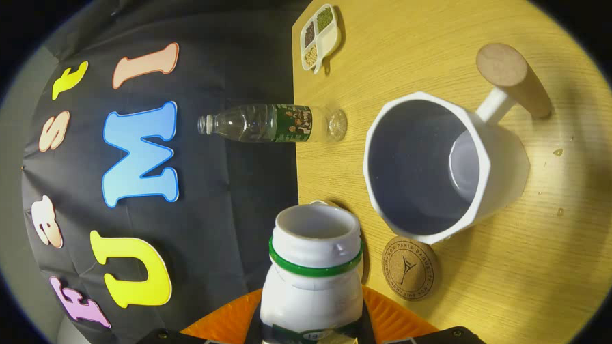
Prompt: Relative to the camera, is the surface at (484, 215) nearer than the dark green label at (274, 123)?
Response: Yes.

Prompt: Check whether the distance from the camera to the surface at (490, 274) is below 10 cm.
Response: No.

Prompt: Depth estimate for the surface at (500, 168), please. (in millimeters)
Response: ~83 mm.

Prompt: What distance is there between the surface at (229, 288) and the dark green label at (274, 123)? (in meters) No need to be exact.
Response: ~0.59 m.

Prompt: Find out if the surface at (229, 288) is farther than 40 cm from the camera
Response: Yes.

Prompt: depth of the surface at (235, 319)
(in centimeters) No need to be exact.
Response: ~9 cm.

